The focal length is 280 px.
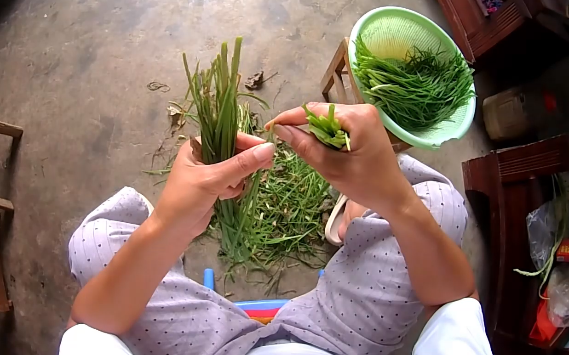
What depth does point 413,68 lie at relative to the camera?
0.62 m

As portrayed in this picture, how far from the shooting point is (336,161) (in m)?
0.22

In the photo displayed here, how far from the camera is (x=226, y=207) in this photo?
279 millimetres

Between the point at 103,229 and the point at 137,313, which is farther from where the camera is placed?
the point at 103,229

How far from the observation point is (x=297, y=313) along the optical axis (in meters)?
0.50

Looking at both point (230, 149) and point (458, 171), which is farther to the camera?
point (458, 171)

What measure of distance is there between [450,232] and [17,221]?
1.24 m

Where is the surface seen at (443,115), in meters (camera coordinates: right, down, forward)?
(0.386, -0.136, 0.591)

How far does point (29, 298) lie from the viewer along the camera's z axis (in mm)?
664

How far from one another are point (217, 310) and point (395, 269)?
0.993 feet

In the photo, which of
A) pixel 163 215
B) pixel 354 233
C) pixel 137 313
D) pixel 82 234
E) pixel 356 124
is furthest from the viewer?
pixel 354 233

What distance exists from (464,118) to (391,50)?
9.82 inches

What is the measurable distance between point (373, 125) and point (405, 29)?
0.55 m

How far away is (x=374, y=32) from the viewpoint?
0.57 meters

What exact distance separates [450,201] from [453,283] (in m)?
0.12

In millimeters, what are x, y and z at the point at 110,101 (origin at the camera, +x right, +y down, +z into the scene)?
(-574, -250, 790)

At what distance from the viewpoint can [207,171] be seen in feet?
0.76

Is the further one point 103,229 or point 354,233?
point 354,233

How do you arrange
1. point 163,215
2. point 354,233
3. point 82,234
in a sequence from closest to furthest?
1. point 163,215
2. point 82,234
3. point 354,233

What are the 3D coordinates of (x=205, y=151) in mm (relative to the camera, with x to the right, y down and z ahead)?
(-70, -23, 244)

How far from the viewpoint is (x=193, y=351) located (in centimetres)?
37.7

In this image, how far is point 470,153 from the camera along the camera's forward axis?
3.329 feet

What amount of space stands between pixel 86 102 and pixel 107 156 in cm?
22.6
